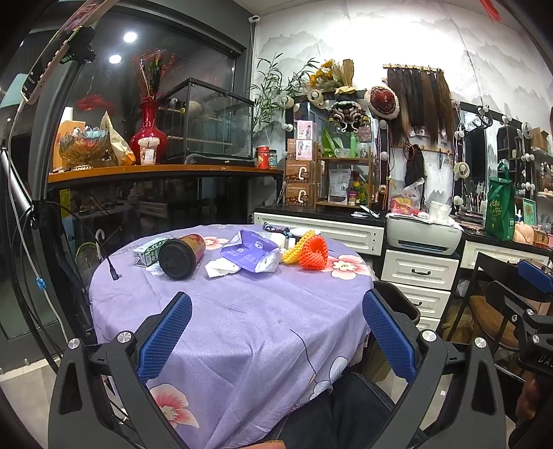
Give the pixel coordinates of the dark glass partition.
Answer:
[194,69]

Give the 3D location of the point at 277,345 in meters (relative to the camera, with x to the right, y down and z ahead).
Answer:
(-0.001, 0.152, 0.253)

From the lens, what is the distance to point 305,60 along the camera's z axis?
52.74 inches

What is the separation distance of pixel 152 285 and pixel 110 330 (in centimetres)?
15.7

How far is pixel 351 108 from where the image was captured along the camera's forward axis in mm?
1130

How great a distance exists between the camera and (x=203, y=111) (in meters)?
1.215

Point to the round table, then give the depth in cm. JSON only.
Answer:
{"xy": [242, 311], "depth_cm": 32.9}

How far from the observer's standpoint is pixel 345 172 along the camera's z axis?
123.6 cm

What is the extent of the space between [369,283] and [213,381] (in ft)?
1.209

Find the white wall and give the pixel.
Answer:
(432, 41)

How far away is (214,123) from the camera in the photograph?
1.335 meters

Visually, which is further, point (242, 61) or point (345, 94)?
point (242, 61)

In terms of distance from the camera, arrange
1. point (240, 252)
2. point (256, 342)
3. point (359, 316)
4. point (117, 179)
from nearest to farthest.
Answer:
point (256, 342), point (359, 316), point (240, 252), point (117, 179)

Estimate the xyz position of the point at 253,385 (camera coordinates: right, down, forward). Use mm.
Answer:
(-31, 198, 219)

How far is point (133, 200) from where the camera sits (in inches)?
88.34

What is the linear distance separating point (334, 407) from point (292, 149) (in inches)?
57.07

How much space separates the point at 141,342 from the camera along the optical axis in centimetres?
6.3

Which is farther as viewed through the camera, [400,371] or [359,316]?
[359,316]

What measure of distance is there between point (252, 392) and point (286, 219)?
1.071 metres

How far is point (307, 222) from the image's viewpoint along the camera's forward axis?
1.177 meters
